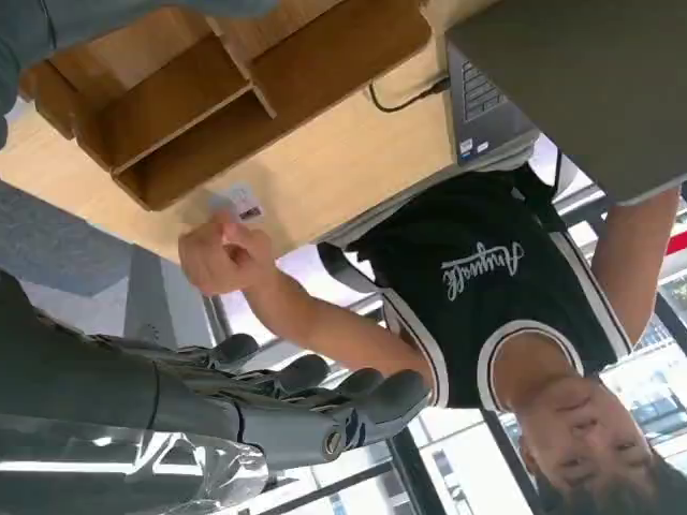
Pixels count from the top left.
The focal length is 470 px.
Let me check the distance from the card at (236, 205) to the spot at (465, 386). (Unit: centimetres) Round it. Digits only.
48
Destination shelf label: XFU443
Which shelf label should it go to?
XFU443
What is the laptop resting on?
The light wooden desk
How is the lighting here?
Bright daylight from behind
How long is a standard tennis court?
A standard tennis court is about 23.77 metres long.
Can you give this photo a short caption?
Upside-down view of a robot hand at a desk
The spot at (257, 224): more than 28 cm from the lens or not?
yes
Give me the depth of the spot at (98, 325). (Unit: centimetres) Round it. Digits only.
233
